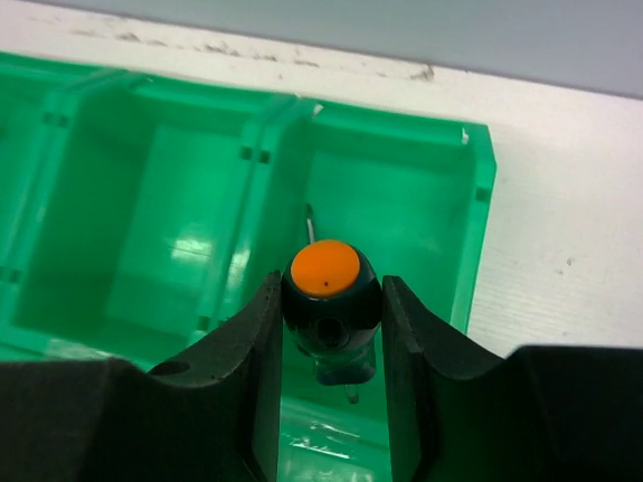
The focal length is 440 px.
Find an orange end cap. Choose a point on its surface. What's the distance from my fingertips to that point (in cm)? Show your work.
Where the fingertips would meet: pixel (332, 286), depth ≈ 14.9 cm
Orange end cap: pixel (327, 266), depth ≈ 13.2 cm
Ahead = object depth − fingertip depth = 13.2 − 14.9 = -1.7 cm
Right of the fingertips ≈ -0.2 cm
Down from the fingertips ≈ -0.8 cm
Total distance = √(ahead² + right² + down²) = √((-1.7)² + (-0.2)² + (-0.8)²) = 1.9 cm
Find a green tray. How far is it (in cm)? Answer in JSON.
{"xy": [143, 199], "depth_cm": 30.7}
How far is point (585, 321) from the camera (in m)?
0.269
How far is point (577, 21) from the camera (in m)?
0.240
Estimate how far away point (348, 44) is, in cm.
31.1
